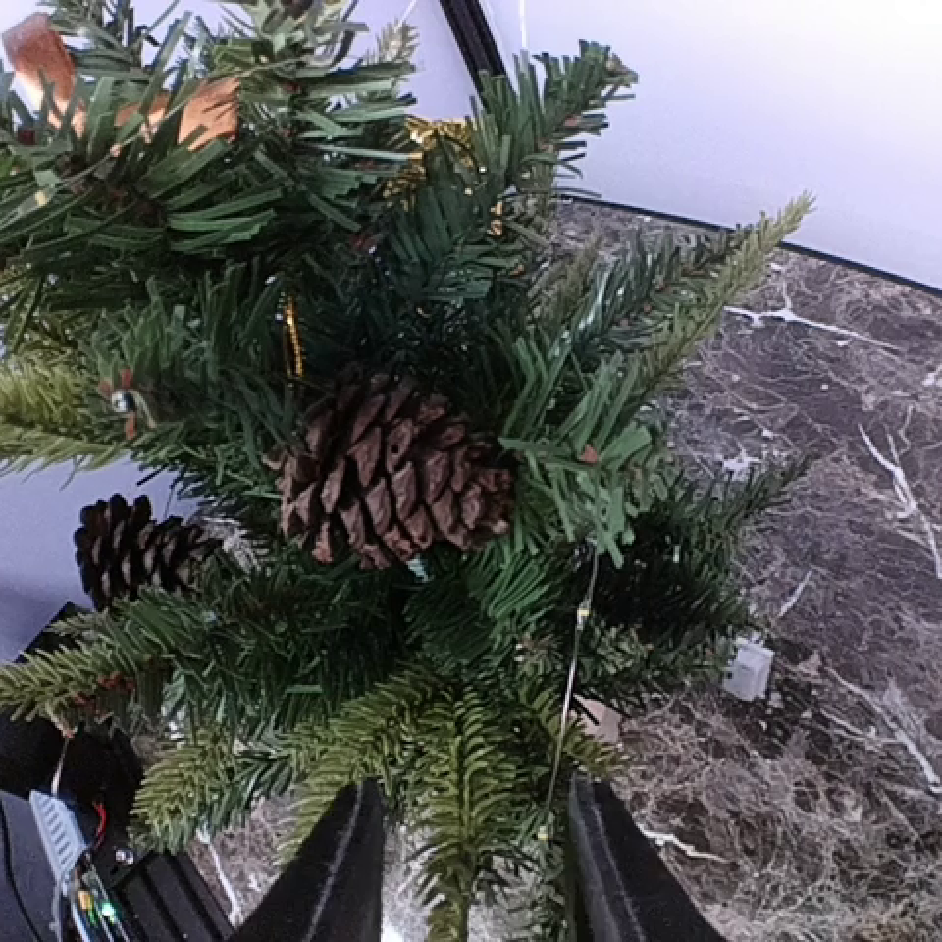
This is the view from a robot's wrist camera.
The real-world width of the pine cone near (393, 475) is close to 3.9 centimetres.
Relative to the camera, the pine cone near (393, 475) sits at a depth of 11.4 centimetres.
